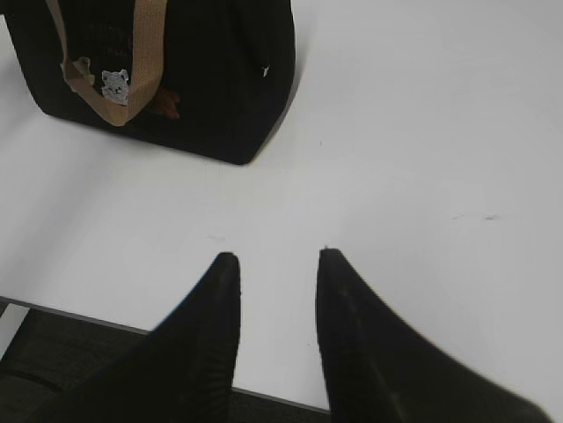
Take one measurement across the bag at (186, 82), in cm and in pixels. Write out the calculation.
Physical size ≈ 27.8 cm
Opposite edges: (26, 82), (292, 82)
Size in the image = 292 - 26 = 266 px
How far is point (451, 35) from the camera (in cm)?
51.3
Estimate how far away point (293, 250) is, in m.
0.37
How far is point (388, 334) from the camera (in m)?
0.08
